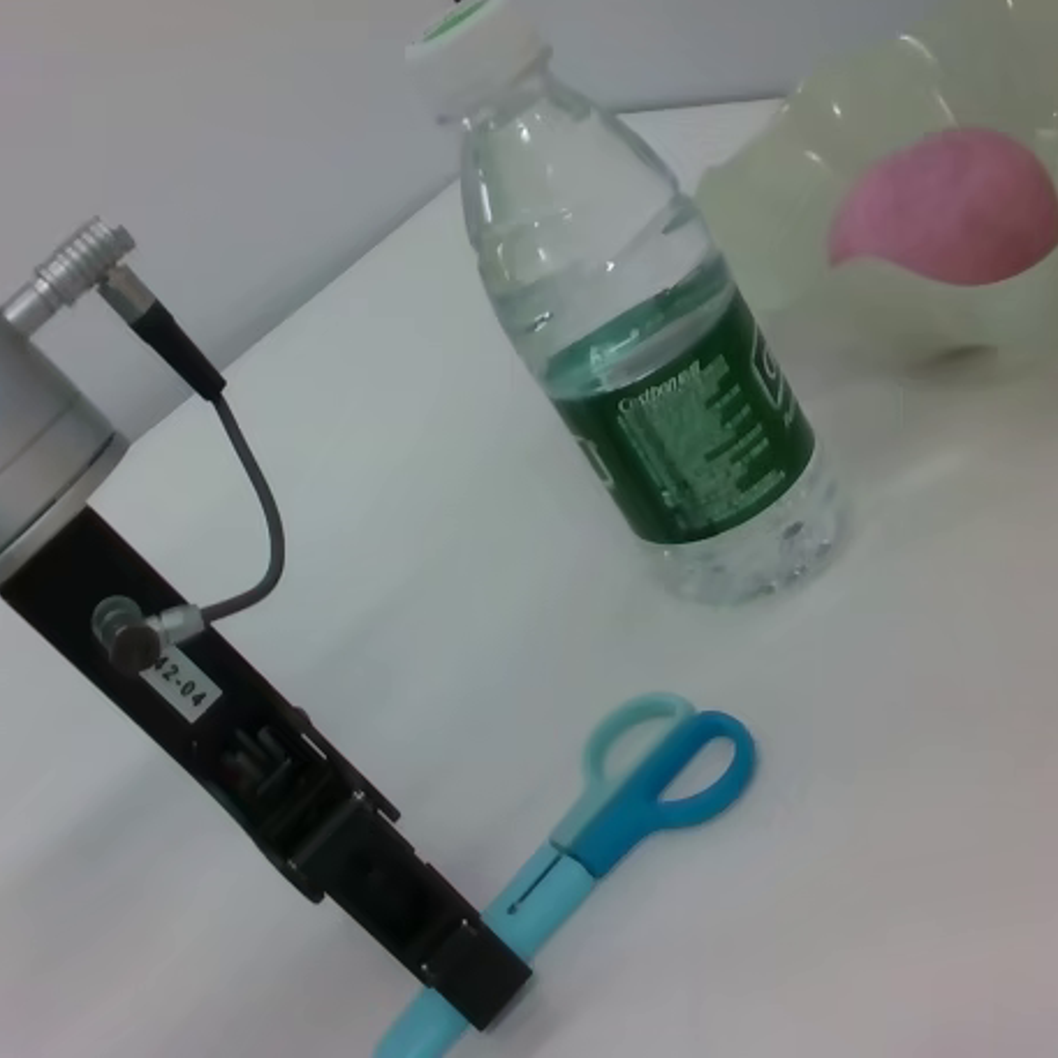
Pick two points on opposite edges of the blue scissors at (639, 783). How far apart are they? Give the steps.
True span ~ 7.1 cm
Edge pixels: (509, 884), (726, 717)
Span in pixels = sqrt((726 - 509)**2 + (884 - 717)**2) = 274 px
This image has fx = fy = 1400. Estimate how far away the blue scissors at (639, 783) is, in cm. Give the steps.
Depth = focal length * true span / span in pixels = 1400 * 7.1 / 274 = 36.3 cm
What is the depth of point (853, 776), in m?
0.333
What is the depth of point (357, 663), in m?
0.501
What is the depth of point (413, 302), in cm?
77.5
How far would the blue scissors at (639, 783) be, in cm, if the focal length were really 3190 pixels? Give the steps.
Depth = focal length * true span / span in pixels = 3190 * 7.1 / 274 = 82.7 cm
